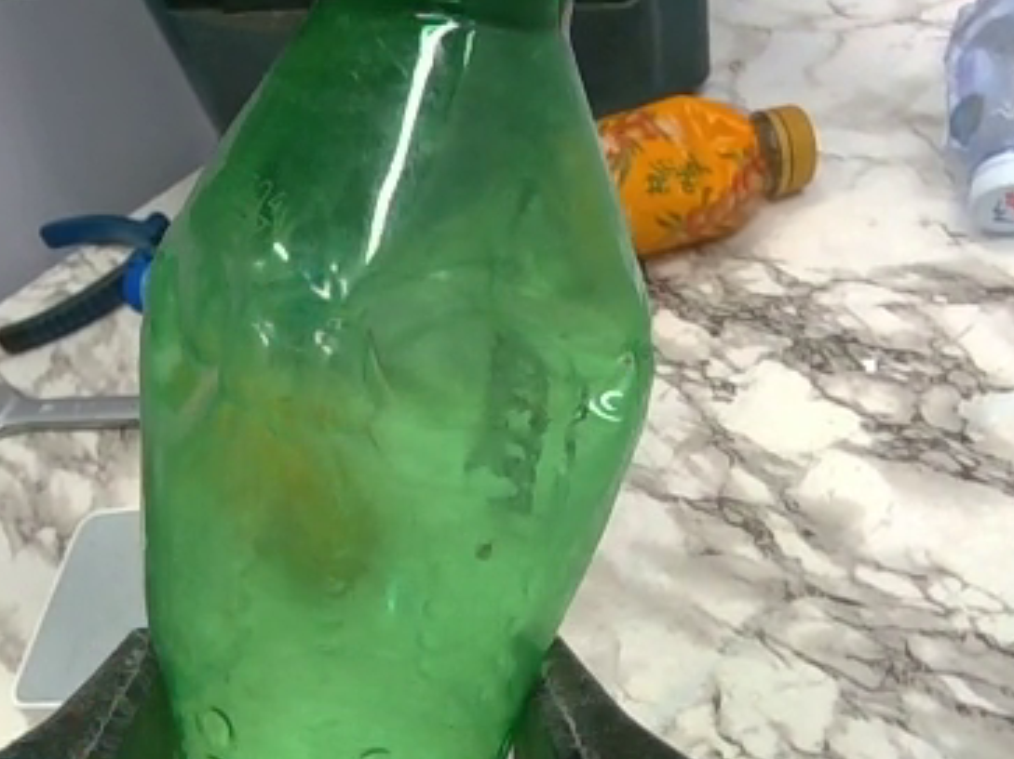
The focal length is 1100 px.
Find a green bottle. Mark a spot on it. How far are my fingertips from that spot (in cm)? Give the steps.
Where the fingertips would meet: at (362, 657), depth ≈ 14.9 cm
Green bottle: at (400, 336), depth ≈ 10.0 cm
Forward = object depth − fingertip depth = 10.0 − 14.9 = -4.9 cm
Right of the fingertips ≈ 0.5 cm
Down from the fingertips ≈ -3.6 cm
Distance = √(forward² + right² + down²) = √((-4.9)² + 0.5² + (-3.6)²) = 6.1 cm
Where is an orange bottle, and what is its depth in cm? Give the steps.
Location: (691, 163)
Edge pixels: (695, 98), (736, 228)
Span in the image = √((736 − 695)² + (228 − 98)²) = 136 px
Physical span ≈ 6.3 cm
Distance = focal length × physical span ÷ span in the image = 1100 × 6.3 ÷ 136 = 51.0 cm
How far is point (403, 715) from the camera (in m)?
0.124
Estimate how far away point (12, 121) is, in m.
0.688
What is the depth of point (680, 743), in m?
0.369
